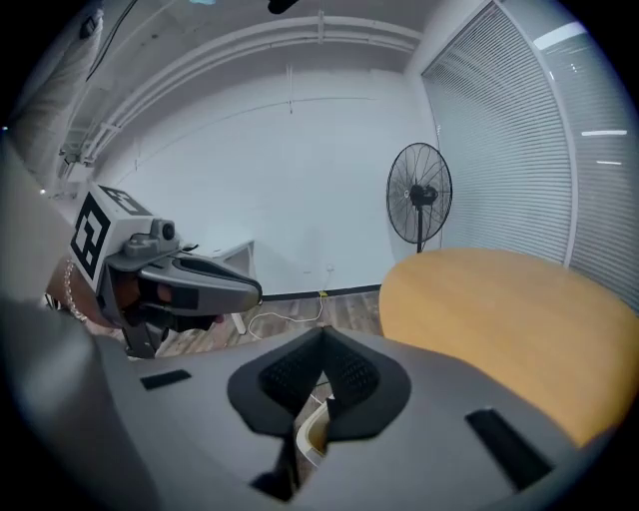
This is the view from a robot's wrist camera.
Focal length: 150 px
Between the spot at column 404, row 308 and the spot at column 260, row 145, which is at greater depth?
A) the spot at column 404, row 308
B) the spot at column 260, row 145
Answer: B
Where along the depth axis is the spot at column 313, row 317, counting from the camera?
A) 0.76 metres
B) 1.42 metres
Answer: B
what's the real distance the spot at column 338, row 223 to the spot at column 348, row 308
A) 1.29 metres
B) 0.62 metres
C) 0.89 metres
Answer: C
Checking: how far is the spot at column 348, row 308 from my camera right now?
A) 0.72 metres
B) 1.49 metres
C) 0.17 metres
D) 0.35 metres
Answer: B
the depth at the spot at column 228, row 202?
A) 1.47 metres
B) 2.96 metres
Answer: A
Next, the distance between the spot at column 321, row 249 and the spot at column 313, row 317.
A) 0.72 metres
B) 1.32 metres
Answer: A
